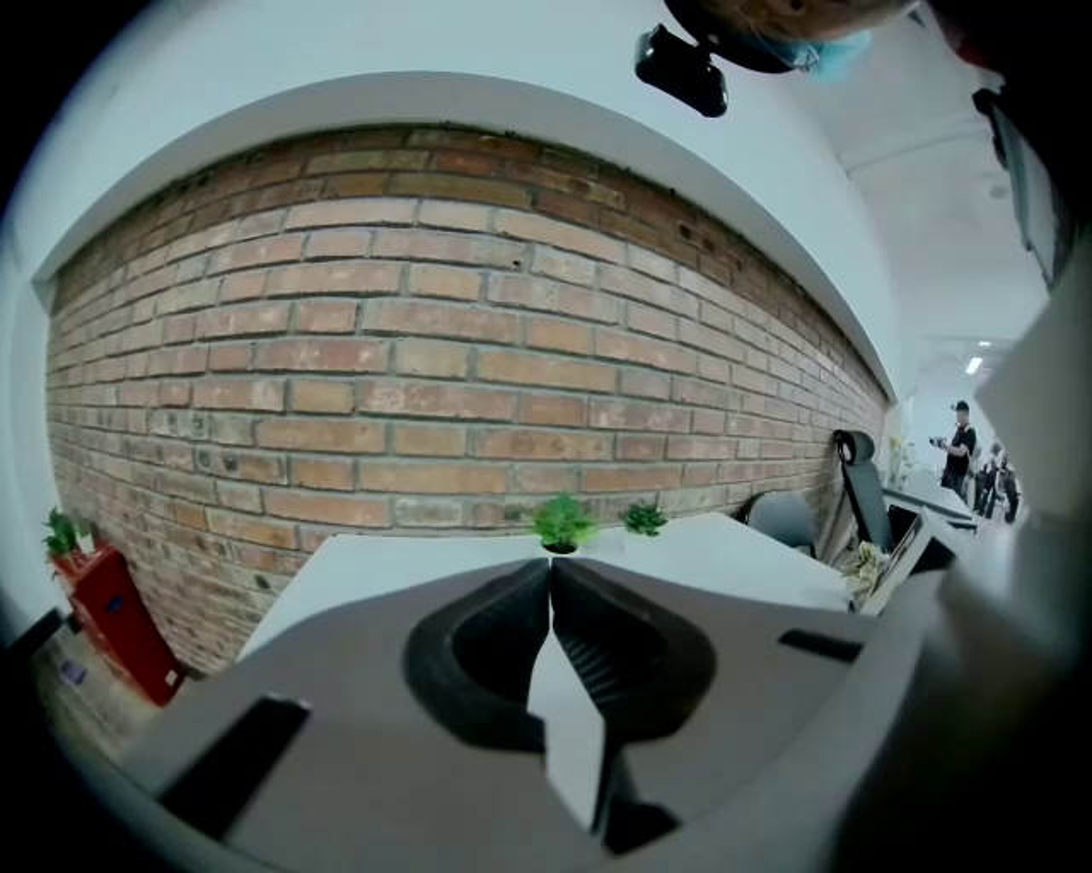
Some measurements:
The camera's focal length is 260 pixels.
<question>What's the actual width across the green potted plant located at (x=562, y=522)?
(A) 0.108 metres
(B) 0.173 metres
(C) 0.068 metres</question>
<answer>C</answer>
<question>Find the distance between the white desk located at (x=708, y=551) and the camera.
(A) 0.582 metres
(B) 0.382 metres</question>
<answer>B</answer>
